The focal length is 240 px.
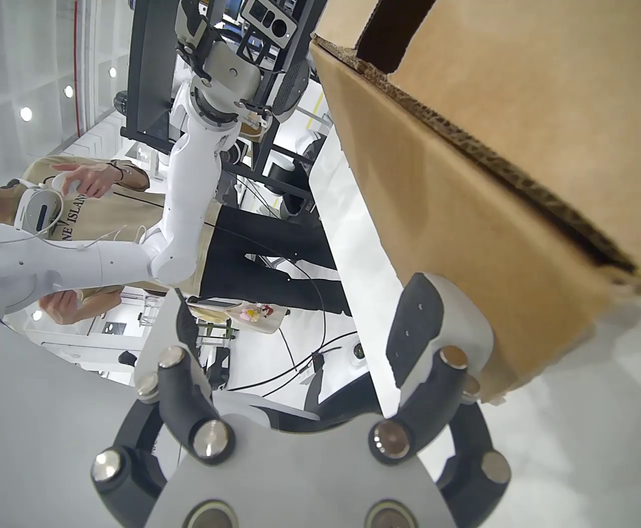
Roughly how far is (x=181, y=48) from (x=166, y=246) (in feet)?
1.163

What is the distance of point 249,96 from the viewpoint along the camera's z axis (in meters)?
0.278

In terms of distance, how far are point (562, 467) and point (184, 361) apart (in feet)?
0.728

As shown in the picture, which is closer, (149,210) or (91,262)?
(91,262)

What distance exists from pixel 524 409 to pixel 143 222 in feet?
2.810

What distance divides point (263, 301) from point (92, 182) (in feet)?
2.090

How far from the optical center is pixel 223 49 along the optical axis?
0.247 metres

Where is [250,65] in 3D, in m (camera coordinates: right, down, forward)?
(-0.071, -0.223, 0.264)

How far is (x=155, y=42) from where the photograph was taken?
21.19 inches

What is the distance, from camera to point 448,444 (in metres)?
0.198

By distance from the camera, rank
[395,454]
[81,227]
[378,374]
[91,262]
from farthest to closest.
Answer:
[81,227]
[91,262]
[378,374]
[395,454]

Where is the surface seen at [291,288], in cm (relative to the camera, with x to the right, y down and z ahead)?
(-8.3, 10.9, 94.8)

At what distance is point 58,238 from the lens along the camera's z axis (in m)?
0.620

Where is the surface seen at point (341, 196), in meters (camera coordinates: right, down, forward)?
(0.051, -0.117, 0.438)

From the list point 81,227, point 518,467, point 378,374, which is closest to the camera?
point 518,467

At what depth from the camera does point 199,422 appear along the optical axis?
0.062 meters

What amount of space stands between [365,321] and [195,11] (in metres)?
0.374

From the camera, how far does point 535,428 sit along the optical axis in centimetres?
14.8

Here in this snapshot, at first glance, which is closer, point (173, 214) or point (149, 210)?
point (173, 214)

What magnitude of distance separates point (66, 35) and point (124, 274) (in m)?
5.484

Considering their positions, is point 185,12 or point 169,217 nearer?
point 185,12

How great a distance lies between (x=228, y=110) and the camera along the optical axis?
30.9 cm

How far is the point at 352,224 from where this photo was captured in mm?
394
